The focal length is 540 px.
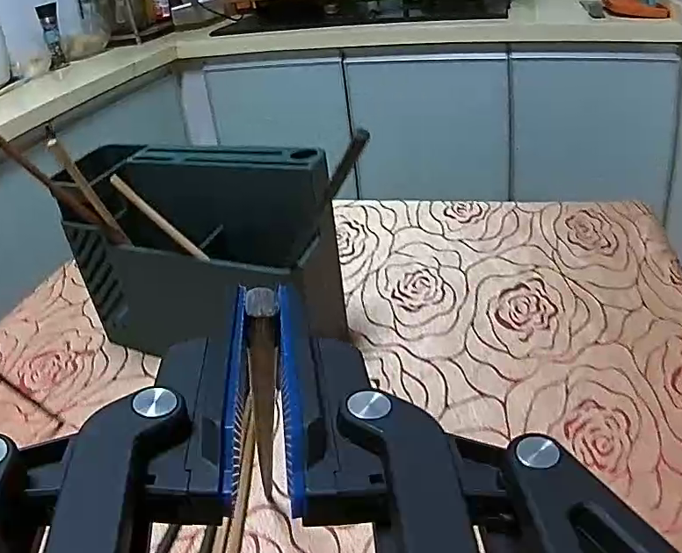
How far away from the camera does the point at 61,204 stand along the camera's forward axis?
1.255ft

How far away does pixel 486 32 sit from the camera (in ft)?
3.231

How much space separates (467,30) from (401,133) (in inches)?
10.99

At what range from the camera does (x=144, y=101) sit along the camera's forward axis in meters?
1.154

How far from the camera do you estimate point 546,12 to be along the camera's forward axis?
1.040 m

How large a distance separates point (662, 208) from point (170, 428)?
4.131 feet

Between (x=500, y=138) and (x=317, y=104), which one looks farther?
(x=317, y=104)

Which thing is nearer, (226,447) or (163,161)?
(226,447)

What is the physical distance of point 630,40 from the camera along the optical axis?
893mm

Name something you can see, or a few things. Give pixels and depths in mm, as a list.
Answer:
- table [530, 295]: 454 mm

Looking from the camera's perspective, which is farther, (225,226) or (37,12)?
(37,12)

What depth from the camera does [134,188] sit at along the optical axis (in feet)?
1.278

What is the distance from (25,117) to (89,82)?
0.189 m

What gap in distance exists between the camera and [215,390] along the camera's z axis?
9.0cm

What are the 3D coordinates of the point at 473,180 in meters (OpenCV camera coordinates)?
(0.300, -0.206, 1.184)

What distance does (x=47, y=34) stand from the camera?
3.750 feet

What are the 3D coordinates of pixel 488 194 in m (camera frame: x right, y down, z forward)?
(0.336, -0.175, 1.191)

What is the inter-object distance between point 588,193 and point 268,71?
78.6cm
